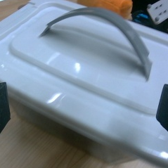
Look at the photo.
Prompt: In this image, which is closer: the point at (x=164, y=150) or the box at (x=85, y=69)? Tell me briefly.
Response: The point at (x=164, y=150) is nearer.

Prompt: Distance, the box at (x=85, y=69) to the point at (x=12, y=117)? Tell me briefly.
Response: Best guess: 159 millimetres.

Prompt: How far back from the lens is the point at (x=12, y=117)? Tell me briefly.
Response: I'd estimate 241 millimetres.

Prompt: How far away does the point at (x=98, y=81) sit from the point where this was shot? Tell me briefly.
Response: Roughly 156 millimetres from the viewpoint.

